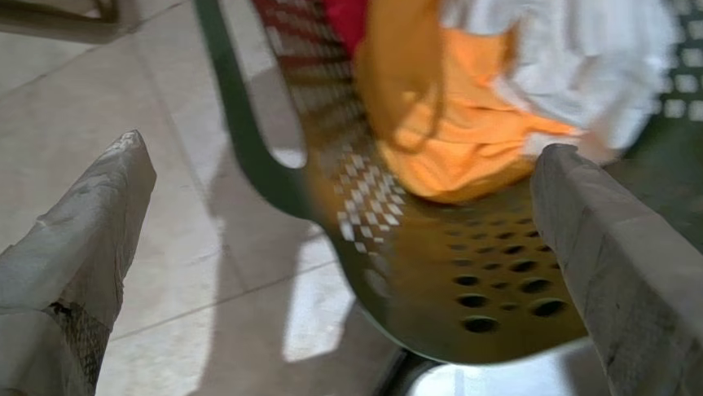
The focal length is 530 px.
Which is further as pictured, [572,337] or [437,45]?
[437,45]

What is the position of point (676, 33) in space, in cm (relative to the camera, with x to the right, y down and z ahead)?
(21.0, -10.8, 36.7)

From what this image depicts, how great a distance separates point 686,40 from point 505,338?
233 millimetres

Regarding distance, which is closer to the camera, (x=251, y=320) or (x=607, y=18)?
(x=607, y=18)

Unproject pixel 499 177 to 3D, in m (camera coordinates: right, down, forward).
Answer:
(0.135, -0.020, 0.511)

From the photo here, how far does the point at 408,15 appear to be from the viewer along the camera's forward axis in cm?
44.3

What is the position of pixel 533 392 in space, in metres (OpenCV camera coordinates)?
(0.117, 0.126, 0.360)

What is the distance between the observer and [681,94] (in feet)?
1.253

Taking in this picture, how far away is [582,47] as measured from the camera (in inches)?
15.72

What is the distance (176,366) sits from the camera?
2.240 ft

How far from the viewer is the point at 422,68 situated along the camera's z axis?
18.26 inches

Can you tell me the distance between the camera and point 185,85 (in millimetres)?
599

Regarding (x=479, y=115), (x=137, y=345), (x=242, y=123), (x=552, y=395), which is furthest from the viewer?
(x=137, y=345)

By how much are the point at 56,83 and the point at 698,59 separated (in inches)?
26.11

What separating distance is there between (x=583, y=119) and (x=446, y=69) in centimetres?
11.6

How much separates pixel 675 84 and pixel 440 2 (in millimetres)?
177

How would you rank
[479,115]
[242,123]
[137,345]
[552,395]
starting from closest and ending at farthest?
[242,123] → [552,395] → [479,115] → [137,345]

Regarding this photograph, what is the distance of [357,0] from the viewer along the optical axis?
0.465 m

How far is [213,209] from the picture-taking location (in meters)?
0.630

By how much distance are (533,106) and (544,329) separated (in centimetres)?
22.8

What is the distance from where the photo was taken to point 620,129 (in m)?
0.436

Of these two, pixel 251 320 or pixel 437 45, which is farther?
pixel 251 320

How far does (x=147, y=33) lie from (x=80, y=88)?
122 millimetres
